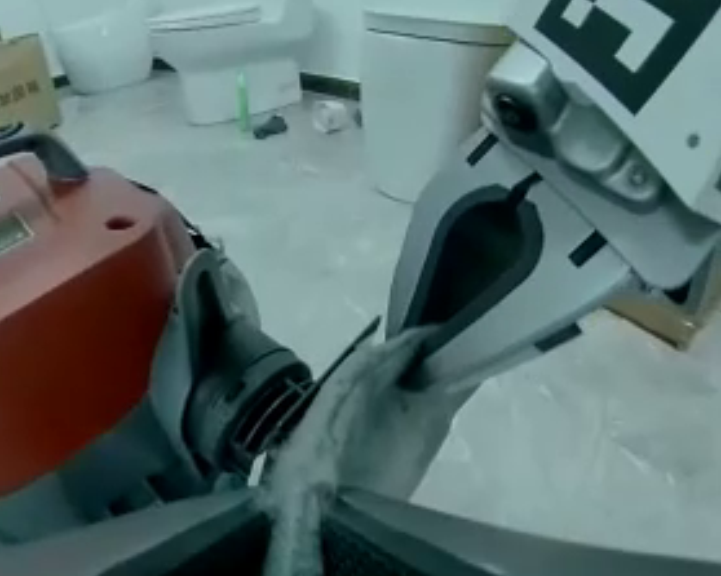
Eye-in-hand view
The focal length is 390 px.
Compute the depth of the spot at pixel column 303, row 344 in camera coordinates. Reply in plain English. The camera is separated from the spot at pixel column 303, row 344 by 0.655 m.
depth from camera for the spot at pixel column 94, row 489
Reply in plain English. In this image, the depth of the spot at pixel column 94, row 489 is roughly 0.129 m.
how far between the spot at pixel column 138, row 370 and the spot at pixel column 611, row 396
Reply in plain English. As the crow flies, the spot at pixel column 138, row 370 to the spot at pixel column 611, row 396 is 0.750 m.
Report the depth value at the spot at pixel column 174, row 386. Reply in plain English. From the viewpoint of this photo, the spot at pixel column 174, row 386 is 0.137 m away.
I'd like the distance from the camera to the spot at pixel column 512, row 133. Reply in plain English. The z-distance from the camera to the spot at pixel column 512, row 133 is 0.141 m.
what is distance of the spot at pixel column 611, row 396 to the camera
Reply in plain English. The distance between the lens and the spot at pixel column 611, row 396 is 0.639 m.
